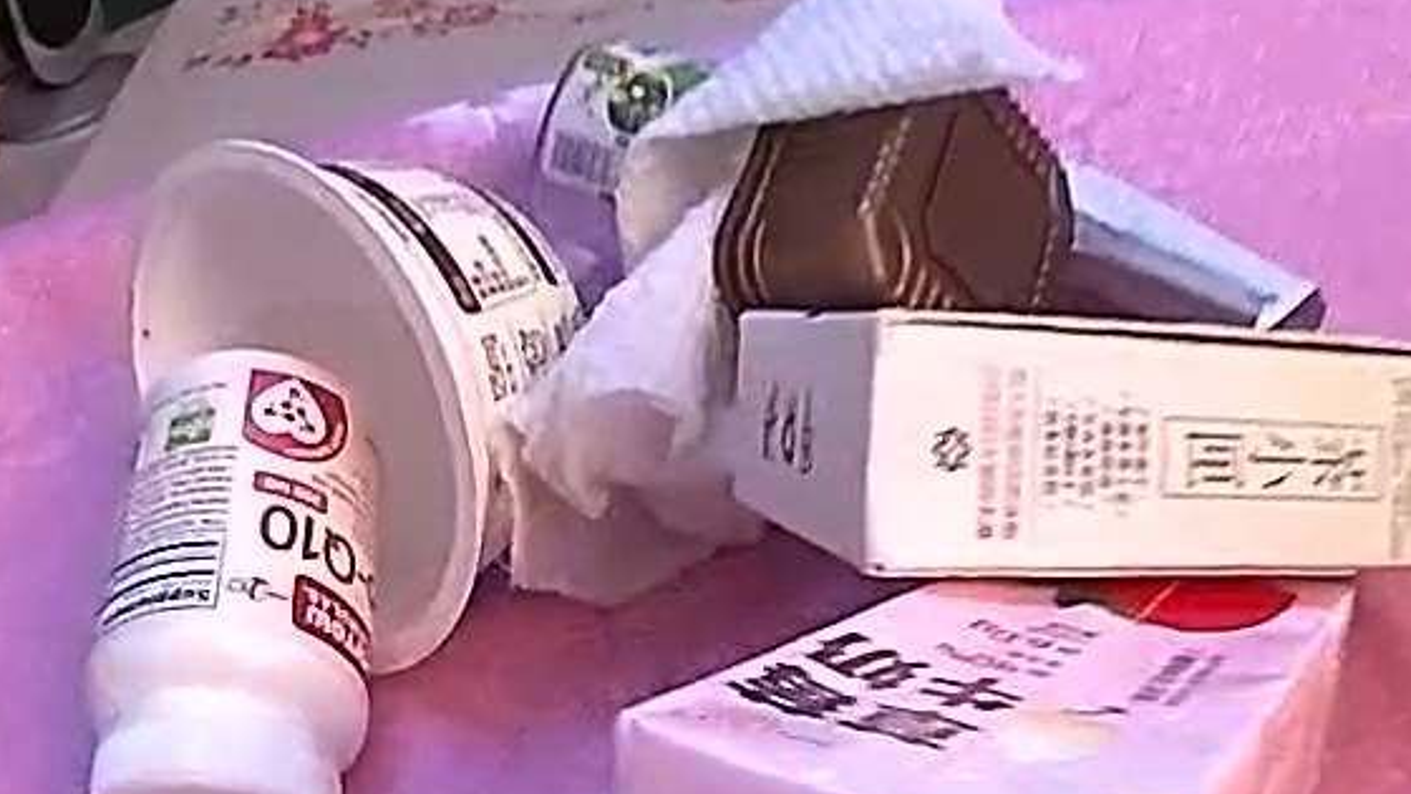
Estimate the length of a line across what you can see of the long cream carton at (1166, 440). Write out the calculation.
True size ≈ 3.0 cm
Edges: (1166, 328), (1166, 573)
Size in pixels = 573 − 328 = 245 px
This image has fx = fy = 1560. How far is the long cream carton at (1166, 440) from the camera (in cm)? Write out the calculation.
Distance from the camera = focal length × true size / size in pixels = 1560 × 3.0 / 245 = 19.1 cm
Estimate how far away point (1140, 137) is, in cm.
36.7
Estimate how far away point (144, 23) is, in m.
2.28
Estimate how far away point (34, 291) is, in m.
0.33
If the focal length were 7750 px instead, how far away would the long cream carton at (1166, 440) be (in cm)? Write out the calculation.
Distance from the camera = focal length × true size / size in pixels = 7750 × 3.0 / 245 = 94.9 cm
